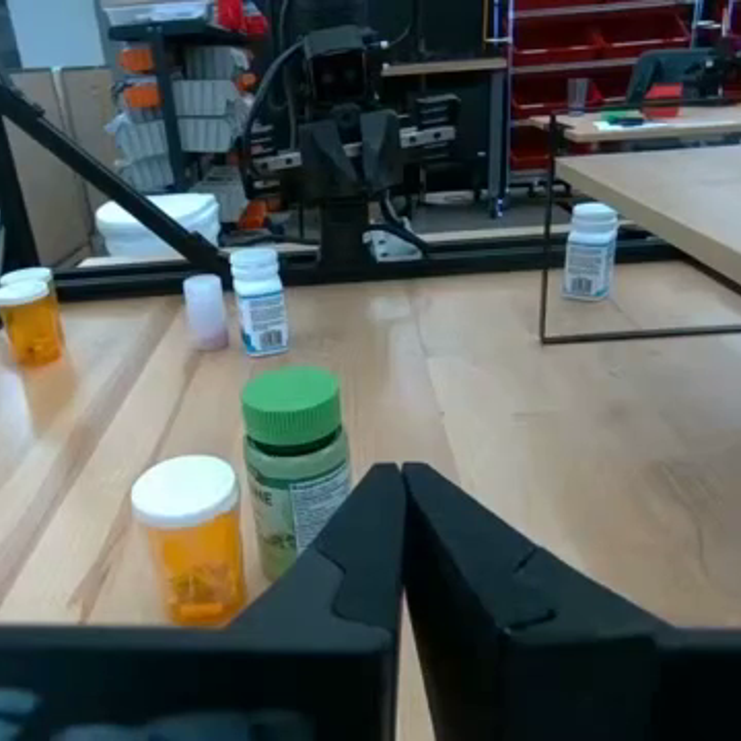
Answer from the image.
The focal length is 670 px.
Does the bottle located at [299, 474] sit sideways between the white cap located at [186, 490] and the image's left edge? no
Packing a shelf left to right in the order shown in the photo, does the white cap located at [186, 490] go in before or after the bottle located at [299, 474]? before
